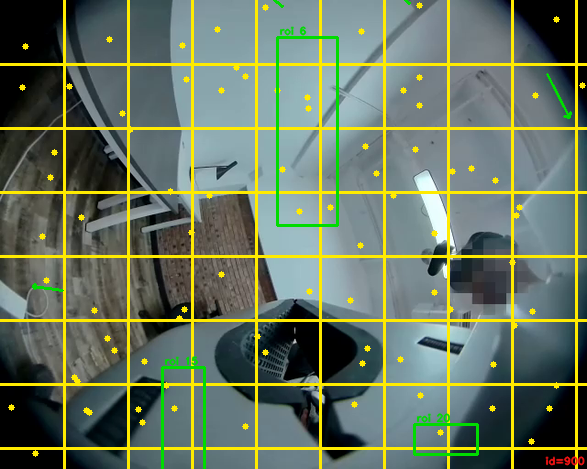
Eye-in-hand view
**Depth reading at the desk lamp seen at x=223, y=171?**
Approx. 4.1ft.

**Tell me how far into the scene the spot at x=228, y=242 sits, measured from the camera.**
Approx. 5.3ft.

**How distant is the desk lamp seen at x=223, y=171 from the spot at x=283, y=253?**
Approx. 3.8ft.

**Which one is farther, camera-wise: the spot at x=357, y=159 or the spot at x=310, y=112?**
The spot at x=357, y=159.

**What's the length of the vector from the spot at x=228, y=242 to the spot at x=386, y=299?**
Approx. 8.5ft.

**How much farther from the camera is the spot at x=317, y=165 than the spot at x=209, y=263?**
Approx. 1.7ft.

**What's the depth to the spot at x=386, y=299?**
Approx. 6.3ft.

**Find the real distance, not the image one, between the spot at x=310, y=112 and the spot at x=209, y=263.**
Approx. 6.4ft.

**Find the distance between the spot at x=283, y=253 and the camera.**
Approx. 5.7ft.

